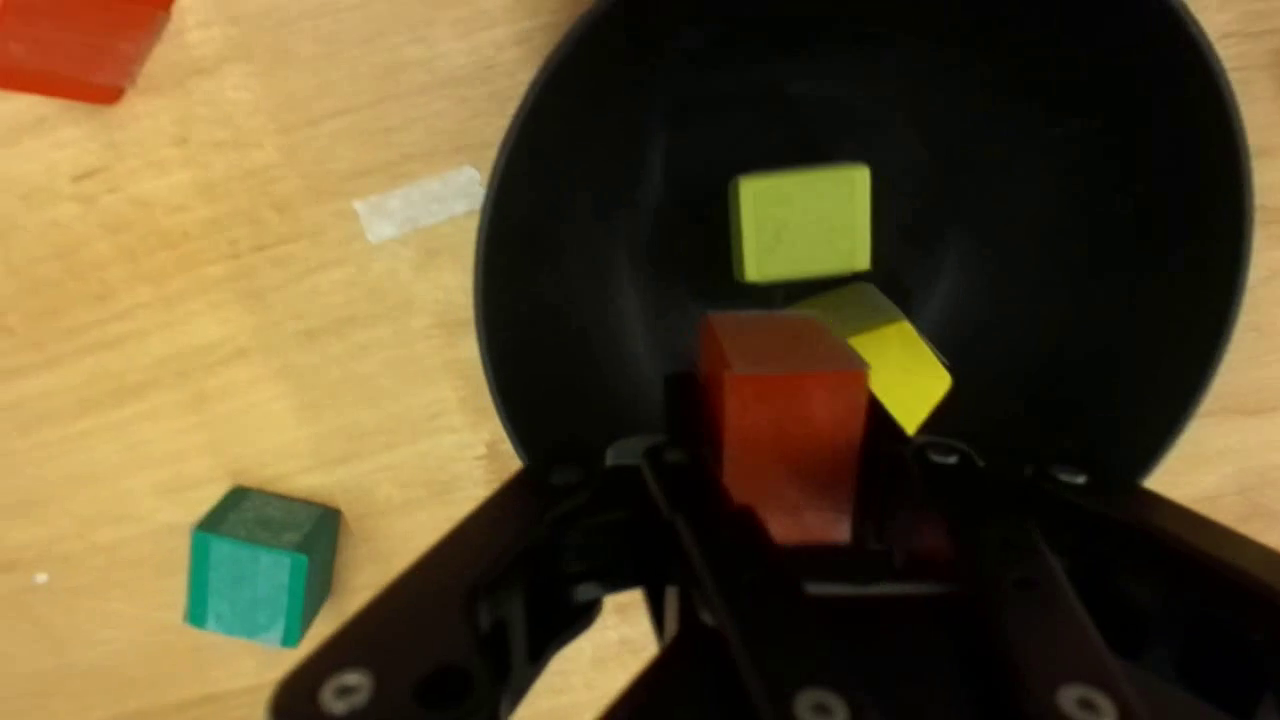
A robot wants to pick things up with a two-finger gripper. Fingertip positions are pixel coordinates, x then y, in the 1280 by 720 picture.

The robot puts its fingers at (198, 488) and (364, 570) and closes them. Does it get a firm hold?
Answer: Yes

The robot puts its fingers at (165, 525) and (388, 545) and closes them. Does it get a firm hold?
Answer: Yes

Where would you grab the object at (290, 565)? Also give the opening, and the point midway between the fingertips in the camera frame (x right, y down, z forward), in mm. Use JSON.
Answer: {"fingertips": [[168, 489], [381, 605]], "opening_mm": 82, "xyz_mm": [-129, 65, 259]}

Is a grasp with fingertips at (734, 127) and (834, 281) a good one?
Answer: No

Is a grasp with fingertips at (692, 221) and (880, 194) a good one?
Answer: Yes

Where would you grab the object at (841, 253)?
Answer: [[690, 219], [884, 198]]

